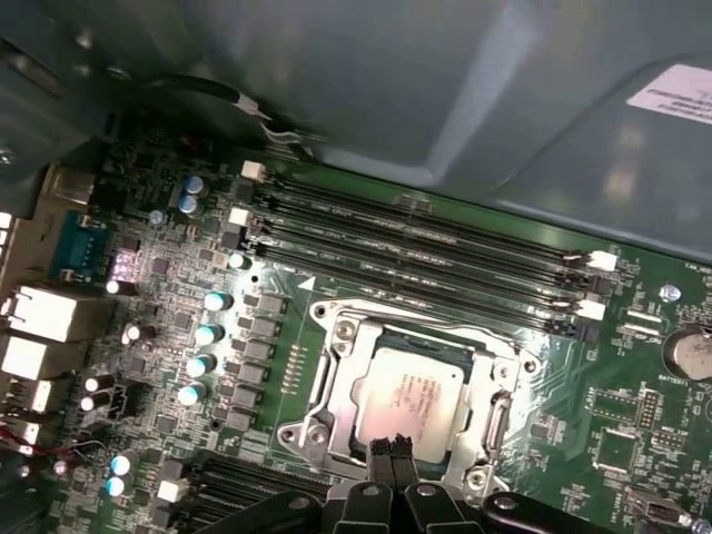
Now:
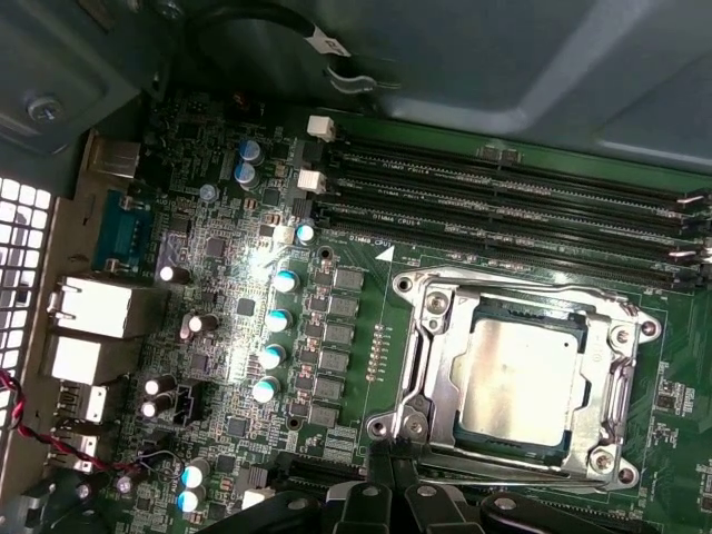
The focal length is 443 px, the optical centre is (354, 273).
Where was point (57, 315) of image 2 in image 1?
[9, 318]
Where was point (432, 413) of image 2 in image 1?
[333, 425]
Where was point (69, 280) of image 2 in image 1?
[23, 289]
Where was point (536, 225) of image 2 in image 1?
[440, 268]
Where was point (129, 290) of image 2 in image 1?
[75, 301]
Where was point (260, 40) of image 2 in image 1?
[198, 100]
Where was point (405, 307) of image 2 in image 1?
[319, 331]
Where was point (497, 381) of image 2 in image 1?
[392, 402]
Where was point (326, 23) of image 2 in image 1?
[252, 91]
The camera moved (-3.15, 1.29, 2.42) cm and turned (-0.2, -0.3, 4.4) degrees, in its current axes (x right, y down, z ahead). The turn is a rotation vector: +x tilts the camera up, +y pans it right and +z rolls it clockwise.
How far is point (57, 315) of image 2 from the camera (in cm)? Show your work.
Same point in image 1: (9, 318)
Lens distortion: small
With the camera's turn undone = (9, 318) rotated by (0.2, 0.3, -4.4) degrees = (17, 342)
Parallax in x = 17 - 57 = -40 px
Pixels from centre = 17 - 354 = -337 px
Depth = (focal length · move right - pixels from centre · move ahead) / parallax = (443 · (-3.15) - (-337) · 2.42) / (-40) = (-1395.45 - (-815.54)) / (-40) = -579.91 / (-40) = 14.5 cm
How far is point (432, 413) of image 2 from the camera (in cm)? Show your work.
Same point in image 1: (333, 425)
Lens distortion: small
With the camera's turn undone = (333, 425) rotated by (0.2, 0.3, -4.4) degrees = (347, 424)
Parallax in x = 347 - 432 = -85 px
Pixels from centre = 347 - 354 = -7 px
Depth = (focal length · move right - pixels from centre · move ahead) / parallax = (443 · (-3.15) - (-7) · 2.42) / (-85) = (-1395.45 - (-16.94)) / (-85) = -1378.51 / (-85) = 16.2 cm
